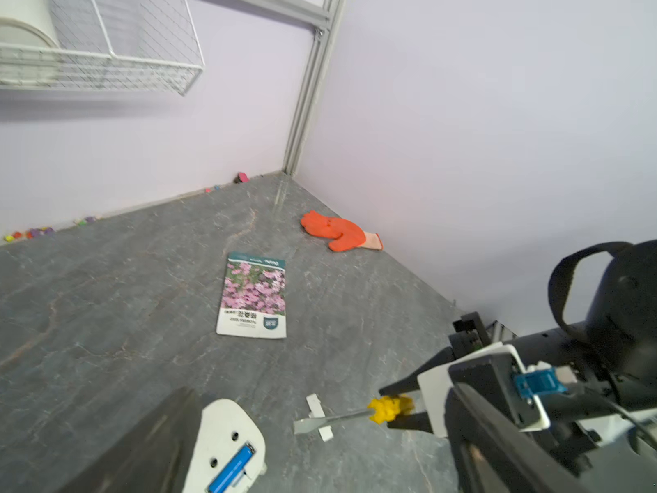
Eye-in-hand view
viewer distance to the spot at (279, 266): 22 inches
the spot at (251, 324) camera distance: 18 inches
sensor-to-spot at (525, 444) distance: 3 inches
